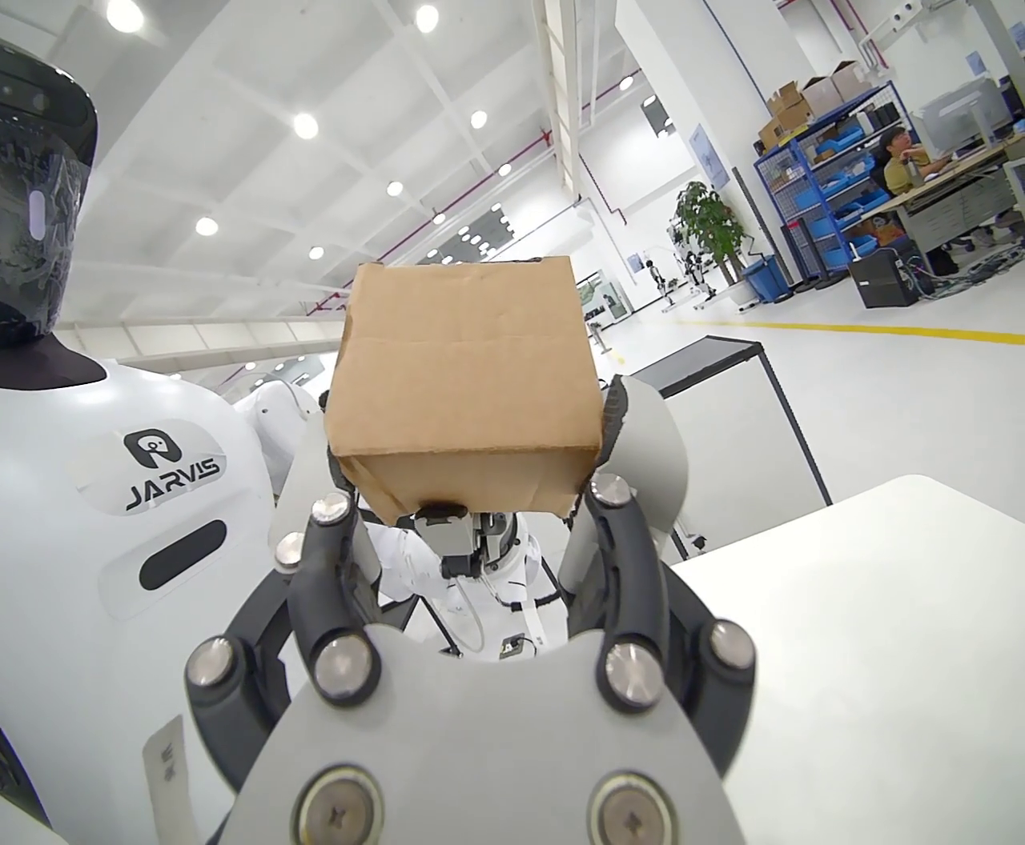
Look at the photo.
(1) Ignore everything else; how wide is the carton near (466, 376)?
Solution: Roughly 7.2 centimeters.
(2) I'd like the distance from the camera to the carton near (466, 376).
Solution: 10.8 centimeters, roughly.
